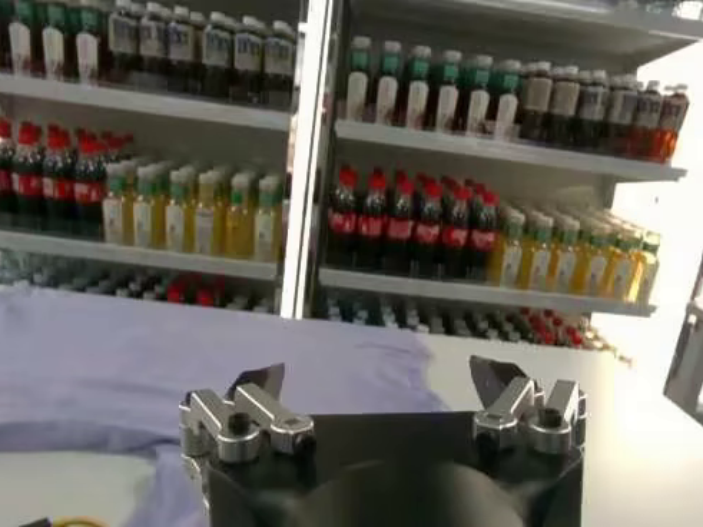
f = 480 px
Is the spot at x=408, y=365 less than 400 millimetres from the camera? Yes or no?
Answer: no
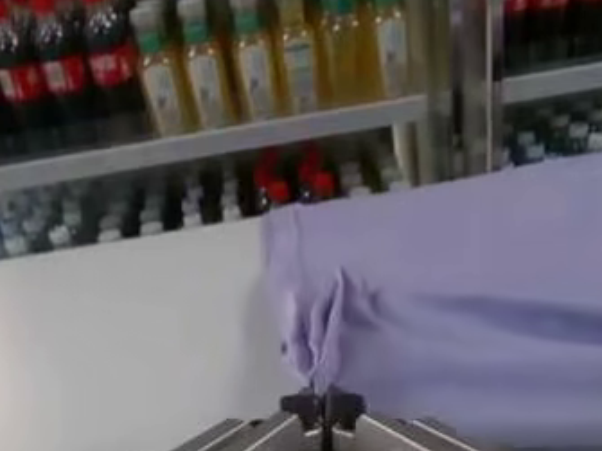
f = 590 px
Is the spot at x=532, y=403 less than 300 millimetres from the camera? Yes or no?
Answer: yes
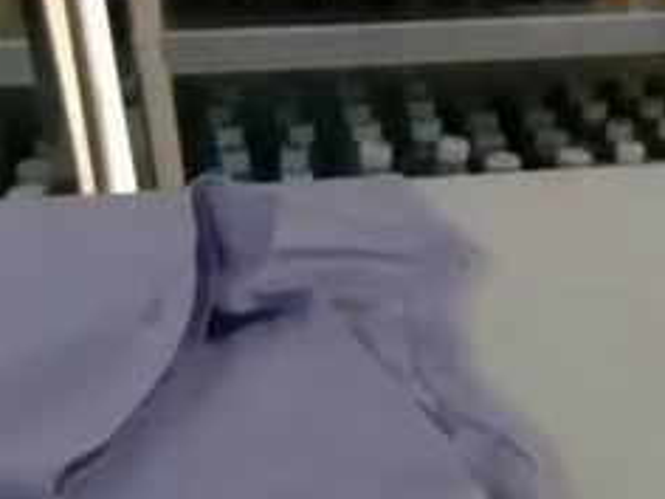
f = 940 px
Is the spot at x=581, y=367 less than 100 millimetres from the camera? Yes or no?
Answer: no
